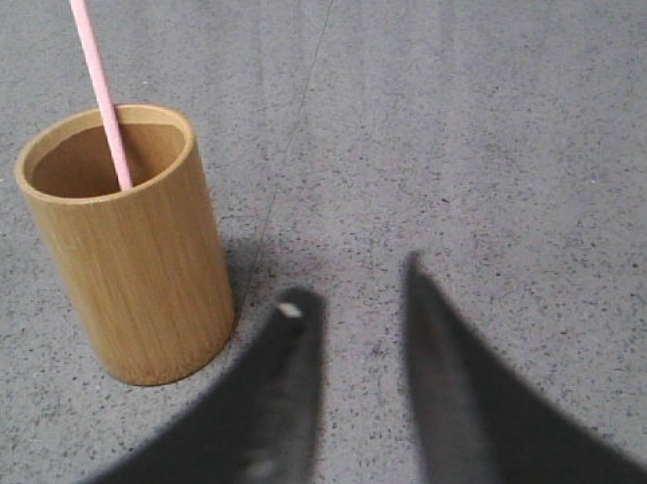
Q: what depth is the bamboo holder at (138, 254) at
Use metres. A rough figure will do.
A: About 0.31 metres
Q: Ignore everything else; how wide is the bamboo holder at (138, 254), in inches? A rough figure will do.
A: About 3 inches
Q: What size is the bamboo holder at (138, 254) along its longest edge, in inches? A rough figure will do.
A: About 6 inches
